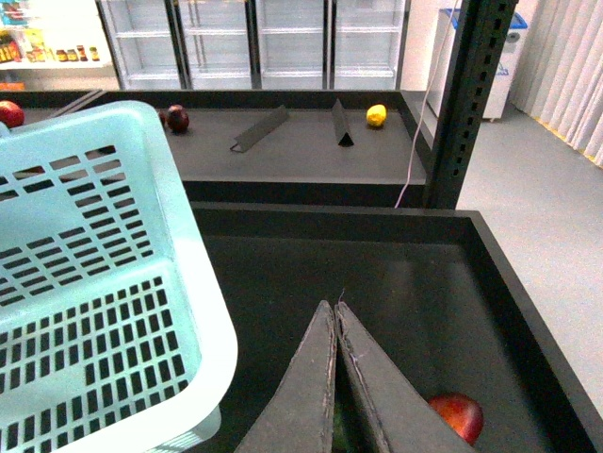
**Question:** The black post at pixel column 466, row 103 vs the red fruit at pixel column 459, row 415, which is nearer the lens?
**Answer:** I'd say the red fruit.

